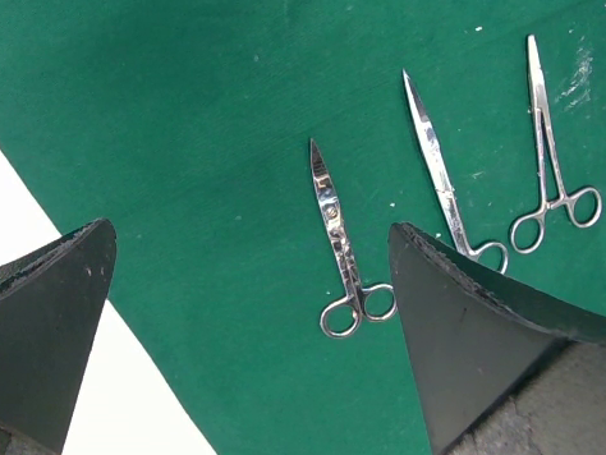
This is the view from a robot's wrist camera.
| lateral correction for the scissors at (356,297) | Right by 5.7 centimetres. |
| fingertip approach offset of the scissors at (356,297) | 5.7 centimetres. |
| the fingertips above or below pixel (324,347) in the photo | Above. |
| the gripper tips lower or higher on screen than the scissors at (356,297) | Higher. |
